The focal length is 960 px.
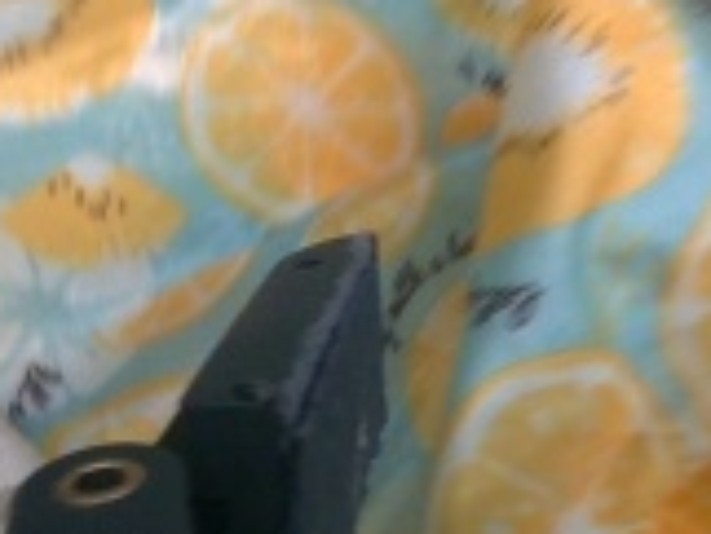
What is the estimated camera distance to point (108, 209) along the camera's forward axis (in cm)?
17.2

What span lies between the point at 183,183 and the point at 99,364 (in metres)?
0.034

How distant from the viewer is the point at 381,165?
0.177m

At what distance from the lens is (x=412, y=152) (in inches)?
7.00

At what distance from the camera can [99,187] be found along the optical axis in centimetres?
17.4

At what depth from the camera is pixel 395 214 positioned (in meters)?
0.170

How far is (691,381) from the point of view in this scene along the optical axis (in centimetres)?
11.8

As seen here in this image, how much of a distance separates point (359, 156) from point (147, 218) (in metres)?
0.038

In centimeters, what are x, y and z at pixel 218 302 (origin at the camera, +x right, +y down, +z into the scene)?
(-2.2, 0.6, 16.6)

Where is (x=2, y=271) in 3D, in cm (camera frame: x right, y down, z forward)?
(-5.8, 0.1, 17.3)

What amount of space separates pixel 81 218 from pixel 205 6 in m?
0.046

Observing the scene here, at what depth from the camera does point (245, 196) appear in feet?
0.569

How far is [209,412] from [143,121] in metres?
0.113

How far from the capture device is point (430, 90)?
0.182 m

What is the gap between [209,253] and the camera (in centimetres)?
17.0

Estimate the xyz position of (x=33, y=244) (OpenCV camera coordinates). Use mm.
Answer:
(-53, -4, 174)
